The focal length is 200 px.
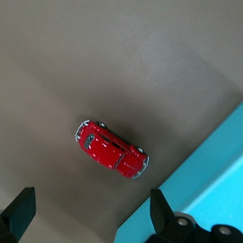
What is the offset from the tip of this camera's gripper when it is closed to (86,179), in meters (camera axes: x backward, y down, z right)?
(-0.159, 0.036, -0.036)

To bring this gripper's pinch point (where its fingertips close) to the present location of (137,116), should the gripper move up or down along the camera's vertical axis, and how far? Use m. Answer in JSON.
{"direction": "up", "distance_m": 0.067}

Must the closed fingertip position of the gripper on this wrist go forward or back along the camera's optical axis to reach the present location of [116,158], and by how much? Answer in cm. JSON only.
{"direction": "forward", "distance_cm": 9.9}

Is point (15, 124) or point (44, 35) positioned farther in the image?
point (15, 124)

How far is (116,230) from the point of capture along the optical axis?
0.338 metres

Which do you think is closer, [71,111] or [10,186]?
[71,111]

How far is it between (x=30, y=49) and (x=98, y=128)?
155 mm

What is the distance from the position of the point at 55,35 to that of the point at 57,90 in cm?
7.8

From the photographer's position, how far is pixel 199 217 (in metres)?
0.319

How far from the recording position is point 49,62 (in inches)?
11.13

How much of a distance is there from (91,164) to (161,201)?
0.658 feet

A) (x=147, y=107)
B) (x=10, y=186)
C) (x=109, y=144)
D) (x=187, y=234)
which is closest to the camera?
(x=187, y=234)

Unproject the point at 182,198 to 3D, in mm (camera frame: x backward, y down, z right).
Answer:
(-222, 86, 67)

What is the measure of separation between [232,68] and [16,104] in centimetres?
31.8

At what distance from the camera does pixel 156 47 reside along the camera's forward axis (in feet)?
0.877

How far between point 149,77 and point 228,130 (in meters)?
0.120

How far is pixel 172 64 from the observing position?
270mm

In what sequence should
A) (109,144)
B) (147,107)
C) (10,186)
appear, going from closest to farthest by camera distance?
(109,144), (147,107), (10,186)

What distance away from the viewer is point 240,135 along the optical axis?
21.5cm

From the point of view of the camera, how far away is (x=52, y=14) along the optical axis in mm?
267

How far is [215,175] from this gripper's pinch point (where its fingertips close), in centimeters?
12.2

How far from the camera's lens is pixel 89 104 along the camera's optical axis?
11.50 inches

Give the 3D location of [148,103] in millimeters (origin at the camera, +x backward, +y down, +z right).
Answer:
(-285, -25, 38)

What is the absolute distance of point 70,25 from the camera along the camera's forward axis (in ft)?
0.882

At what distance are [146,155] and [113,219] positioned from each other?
0.132 metres

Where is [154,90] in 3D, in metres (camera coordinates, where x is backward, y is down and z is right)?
(-0.280, -0.043, 0.046)

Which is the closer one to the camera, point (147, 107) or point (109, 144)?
point (109, 144)
